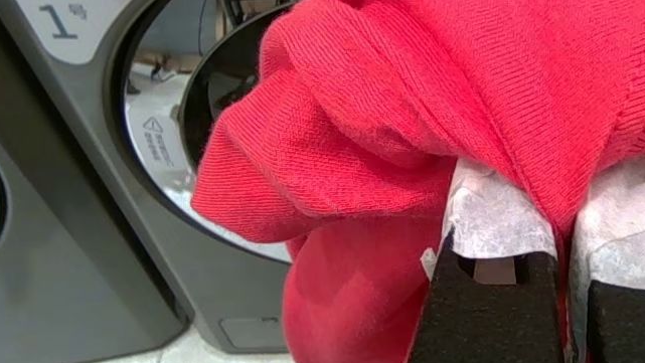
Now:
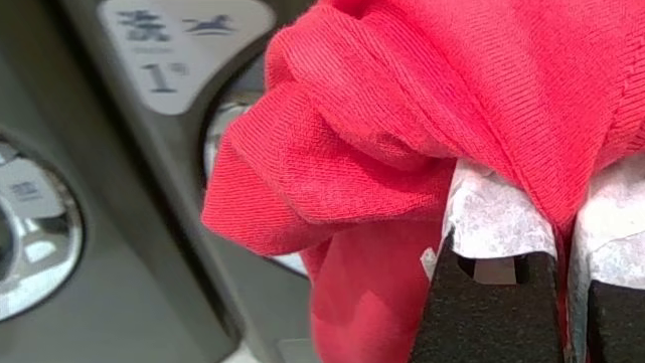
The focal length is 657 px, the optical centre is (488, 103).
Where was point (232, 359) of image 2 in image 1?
[181, 341]
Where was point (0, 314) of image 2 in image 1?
out of view
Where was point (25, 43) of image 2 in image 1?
out of view
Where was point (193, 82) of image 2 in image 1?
[95, 27]
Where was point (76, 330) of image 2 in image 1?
[7, 305]
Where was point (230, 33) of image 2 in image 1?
out of view
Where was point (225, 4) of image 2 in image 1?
out of view
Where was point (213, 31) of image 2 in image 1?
out of view
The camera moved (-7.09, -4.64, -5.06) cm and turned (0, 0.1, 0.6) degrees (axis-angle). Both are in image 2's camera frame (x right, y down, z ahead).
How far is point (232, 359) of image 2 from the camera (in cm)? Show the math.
Match in image 1: (181, 341)
Lens distortion: small
Without the rotation = (181, 341) rotated by (0, -0.1, -0.6) degrees = (182, 344)
Parallax in x = 182 − 232 = -50 px
Pixels from centre = 182 − 488 = -306 px
Depth = (focal length × move right − pixels from centre × move ahead) ÷ parallax = (657 × (-7.09) − (-306) × (-5.06)) ÷ (-50) = (-4658.13 − 1548.36) ÷ (-50) = -6206.49 ÷ (-50) = 124.1 cm
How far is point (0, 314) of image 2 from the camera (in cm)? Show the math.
Match in image 1: out of view, so can't triangulate
Depth by eye ≈ 91.9 cm
